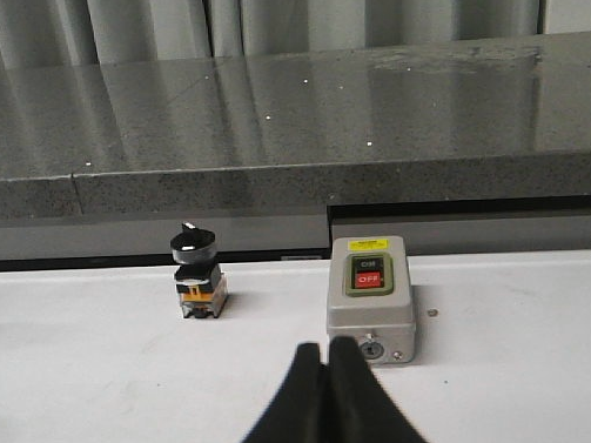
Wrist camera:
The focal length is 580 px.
- the camera and point 590,141 more than 8 inches apart? True or false?
- true
- Tell me how much more distant point 555,212 is than point 280,442. [inches]
- about 16.4 inches
- Find the depth of point 303,438. [inches]
- about 3.1 inches
- Point 301,5 — depth, in inches?
- about 41.2 inches
- So how far away from us is point 452,316 in this picture, in inches?
- about 17.0 inches
- What's the depth of point 506,281 in this frame, in inches?
- about 18.4 inches
- What is the distance between point 280,442 and point 452,316, measured point to point, in inches?
- about 14.9 inches
